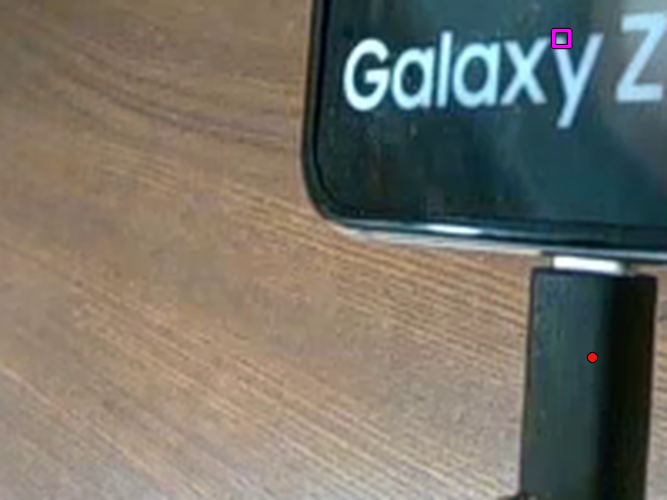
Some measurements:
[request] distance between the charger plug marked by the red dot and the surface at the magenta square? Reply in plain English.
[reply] Going straight from the charger plug marked by the red dot to the surface at the magenta square covers 2.5 centimetres.
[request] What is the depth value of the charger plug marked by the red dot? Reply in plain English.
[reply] The distance from the camera to the charger plug marked by the red dot comes out to 8.4 centimetres.
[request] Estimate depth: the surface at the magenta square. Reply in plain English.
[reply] From the look of it, the surface at the magenta square is 7.8 centimetres from the camera.
